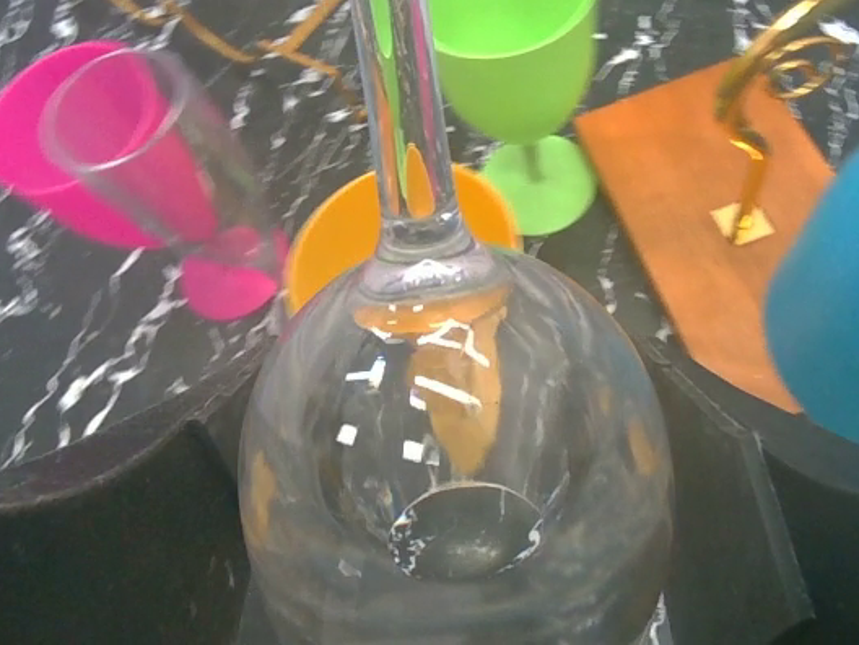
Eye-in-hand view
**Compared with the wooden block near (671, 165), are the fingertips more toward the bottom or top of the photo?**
bottom

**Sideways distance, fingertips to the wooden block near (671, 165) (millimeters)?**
right 122

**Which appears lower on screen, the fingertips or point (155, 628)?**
point (155, 628)

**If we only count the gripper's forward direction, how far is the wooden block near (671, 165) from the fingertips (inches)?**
9.0

